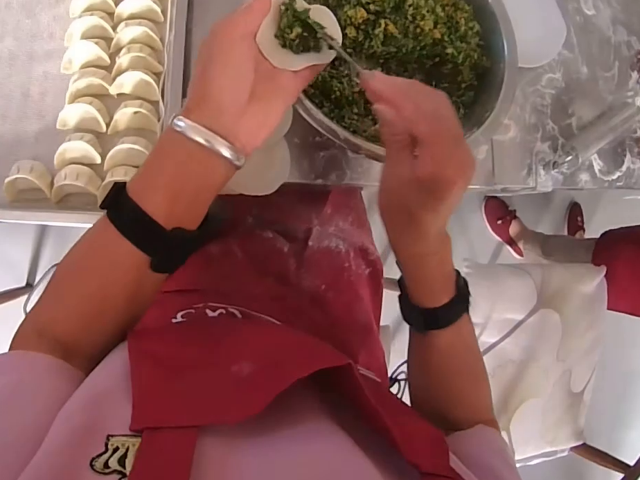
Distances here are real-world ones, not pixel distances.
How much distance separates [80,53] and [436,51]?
379mm

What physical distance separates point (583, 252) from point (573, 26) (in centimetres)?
64.9

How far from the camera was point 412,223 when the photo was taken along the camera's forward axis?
0.974 ft

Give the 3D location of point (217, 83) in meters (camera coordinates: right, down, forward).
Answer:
(-0.063, -0.096, 0.245)

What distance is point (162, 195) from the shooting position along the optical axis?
0.833 feet

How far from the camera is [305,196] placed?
0.528 metres

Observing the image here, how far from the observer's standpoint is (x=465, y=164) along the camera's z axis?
0.905 ft

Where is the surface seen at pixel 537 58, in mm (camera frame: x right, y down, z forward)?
(329, -241, 520)

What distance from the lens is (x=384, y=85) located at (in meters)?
0.265

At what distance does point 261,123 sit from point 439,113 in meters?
0.118

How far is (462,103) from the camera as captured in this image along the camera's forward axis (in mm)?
433

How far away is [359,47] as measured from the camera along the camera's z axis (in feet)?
1.392

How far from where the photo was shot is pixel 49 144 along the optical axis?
1.197 ft

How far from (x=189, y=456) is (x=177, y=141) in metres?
0.185

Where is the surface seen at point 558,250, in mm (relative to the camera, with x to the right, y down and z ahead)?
(690, 55, 1088)

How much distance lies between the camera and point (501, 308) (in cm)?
65.5
